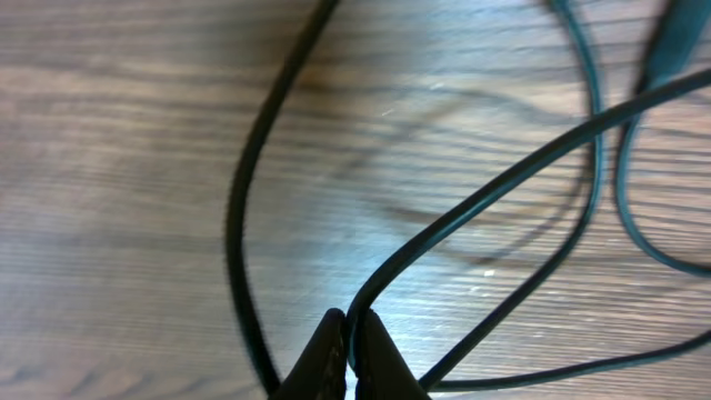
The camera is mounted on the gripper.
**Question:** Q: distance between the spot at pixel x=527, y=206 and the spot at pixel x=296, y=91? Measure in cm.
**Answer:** 10.4

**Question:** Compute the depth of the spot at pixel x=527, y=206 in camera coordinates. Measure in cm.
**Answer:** 15.0

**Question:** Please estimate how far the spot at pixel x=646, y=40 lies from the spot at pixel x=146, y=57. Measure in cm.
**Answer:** 17.5

